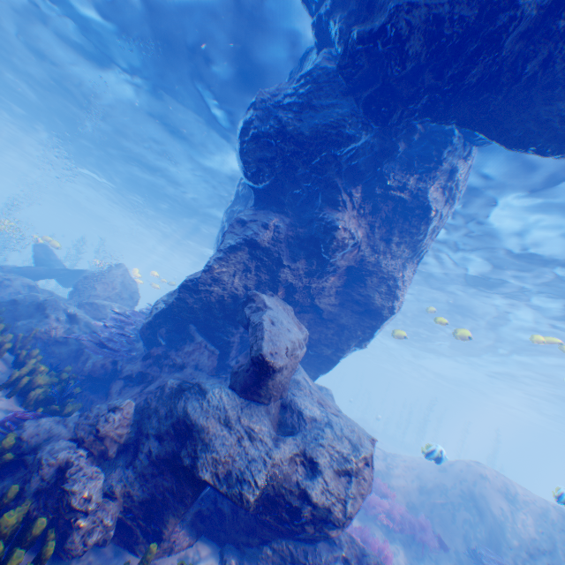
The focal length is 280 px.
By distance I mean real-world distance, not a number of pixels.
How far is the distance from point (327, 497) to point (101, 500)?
3445mm

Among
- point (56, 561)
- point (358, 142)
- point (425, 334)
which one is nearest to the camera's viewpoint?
point (56, 561)

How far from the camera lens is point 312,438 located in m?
5.38

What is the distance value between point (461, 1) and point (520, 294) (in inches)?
650

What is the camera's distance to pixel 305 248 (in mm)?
8125

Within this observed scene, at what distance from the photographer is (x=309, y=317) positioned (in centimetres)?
945

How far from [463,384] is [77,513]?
56.5 m

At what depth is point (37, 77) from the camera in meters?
16.2

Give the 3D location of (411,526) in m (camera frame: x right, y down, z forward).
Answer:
(4.79, 9.03, 10.45)

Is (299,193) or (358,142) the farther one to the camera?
(299,193)

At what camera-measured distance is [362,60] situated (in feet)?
18.7

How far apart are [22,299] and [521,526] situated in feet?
64.9

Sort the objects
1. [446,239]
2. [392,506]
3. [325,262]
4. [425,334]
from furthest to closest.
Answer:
[425,334] → [446,239] → [392,506] → [325,262]

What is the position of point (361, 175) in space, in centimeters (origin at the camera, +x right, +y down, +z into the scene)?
(218, -296, 780)

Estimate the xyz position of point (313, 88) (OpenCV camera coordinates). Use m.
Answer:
(0.75, -4.64, 6.76)

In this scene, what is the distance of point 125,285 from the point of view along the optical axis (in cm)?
1484

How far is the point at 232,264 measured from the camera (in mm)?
7750

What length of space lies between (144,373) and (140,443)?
8.84 feet

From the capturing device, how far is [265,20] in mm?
8406

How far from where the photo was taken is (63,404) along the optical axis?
632 cm

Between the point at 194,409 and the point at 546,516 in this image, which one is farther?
the point at 546,516

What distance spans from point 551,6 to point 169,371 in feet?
32.4

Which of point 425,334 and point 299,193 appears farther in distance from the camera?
point 425,334
